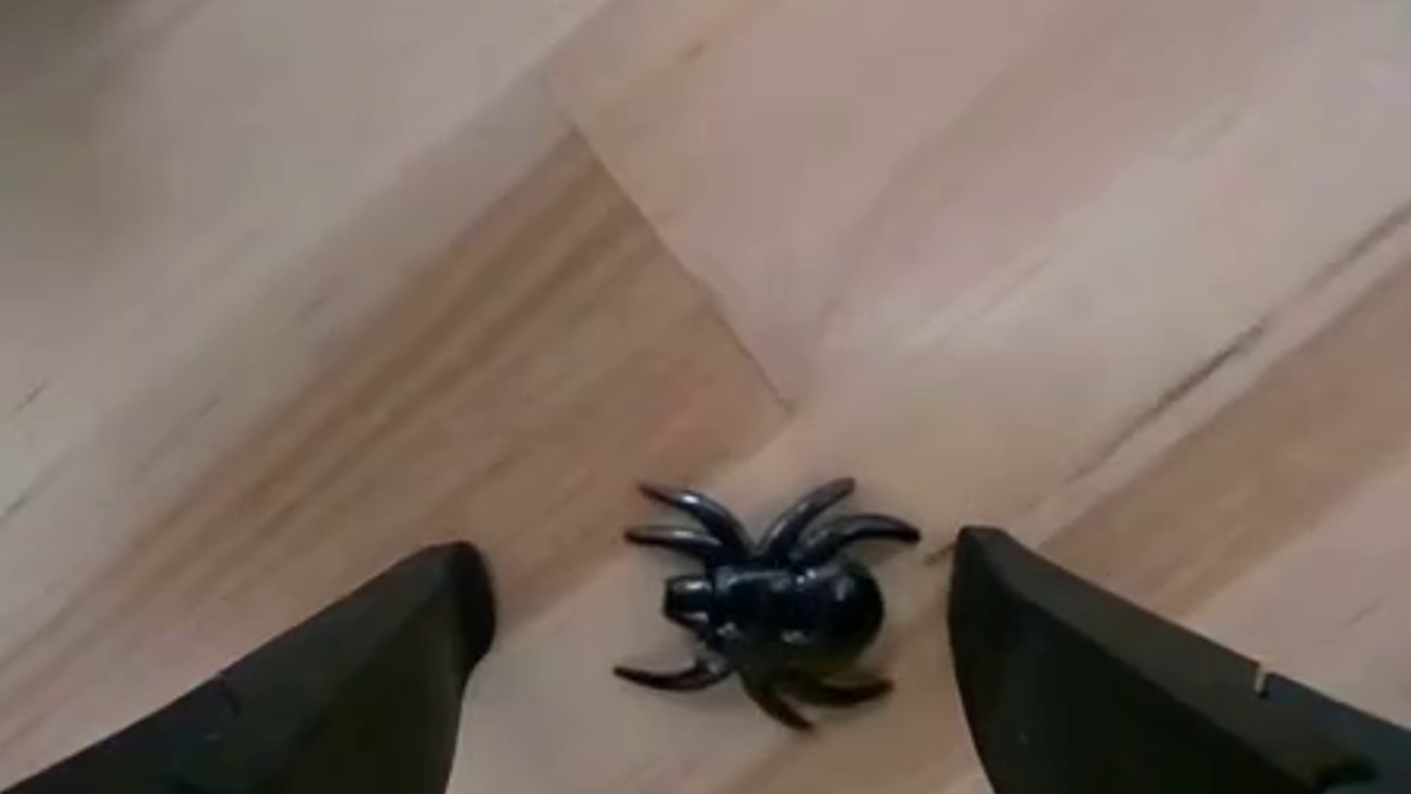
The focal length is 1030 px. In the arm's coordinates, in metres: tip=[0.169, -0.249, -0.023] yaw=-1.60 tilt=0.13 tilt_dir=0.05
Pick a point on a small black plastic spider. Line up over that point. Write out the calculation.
Small black plastic spider: pixel (767, 599)
Where the gripper would land: (720, 583)
Gap right in the picture ≈ 0.003 m
Gap up in the picture ≈ 0.005 m
Picture right, in the arm's axes = (cos(yaw), sin(yaw)) = (cos(-1.60), sin(-1.60)) = (-0.029, -1.000)
Picture up, in the arm's axes = (-sin(yaw), cos(yaw)) = (1.000, -0.029)
Move = gap right · picture right + gap up · picture up = 0.003 · (-0.029, -1.000) + 0.005 · (1.000, -0.029) = (0.005, -0.003) m
New position = tip + move = (0.169, -0.249) + (0.005, -0.003) = (0.174, -0.252) m
Distance to move = √(0.005² + (-0.003)²) = 0.006 m
Already lined up (within 0.02 m)? 0.006 < 0.02, so yes
